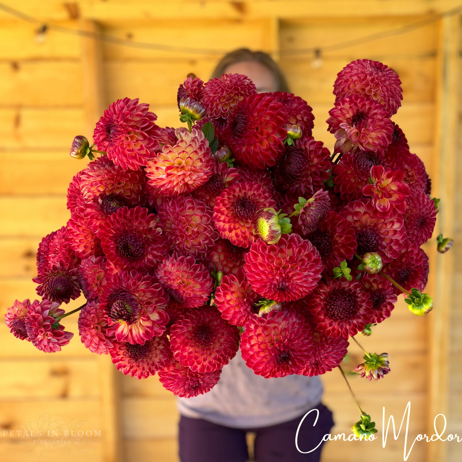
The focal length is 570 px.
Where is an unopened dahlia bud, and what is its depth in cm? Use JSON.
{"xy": [270, 225], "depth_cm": 67.0}
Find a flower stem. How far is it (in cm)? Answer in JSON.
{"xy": [350, 390], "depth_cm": 72.5}
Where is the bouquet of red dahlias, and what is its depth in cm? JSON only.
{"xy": [239, 234], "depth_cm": 71.6}
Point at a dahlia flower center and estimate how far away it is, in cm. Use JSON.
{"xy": [341, 305], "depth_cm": 71.5}
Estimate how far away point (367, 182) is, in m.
0.76
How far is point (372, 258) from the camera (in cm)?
71.7
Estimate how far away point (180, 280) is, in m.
0.72
